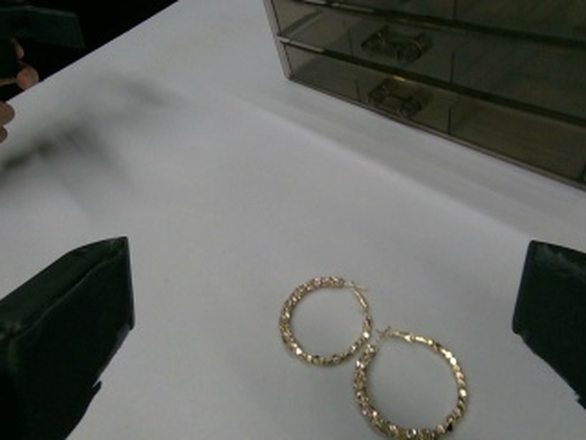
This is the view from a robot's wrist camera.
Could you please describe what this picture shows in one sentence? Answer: A pair of sparkly gold hoop earrings lies on a white surface in front of a translucent dark drawer unit, with dark gripper jaws at the sides and some fingertips at the left edge.
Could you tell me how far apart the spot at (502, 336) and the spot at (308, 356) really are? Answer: The 3D distance between the spot at (502, 336) and the spot at (308, 356) comes to 8.1 centimeters.
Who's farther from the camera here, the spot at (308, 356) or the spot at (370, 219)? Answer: Between the spot at (370, 219) and the spot at (308, 356), the one that lies farther from the camera is the spot at (370, 219).
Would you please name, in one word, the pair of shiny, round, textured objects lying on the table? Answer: Earrings
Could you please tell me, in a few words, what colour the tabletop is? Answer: White or light grey
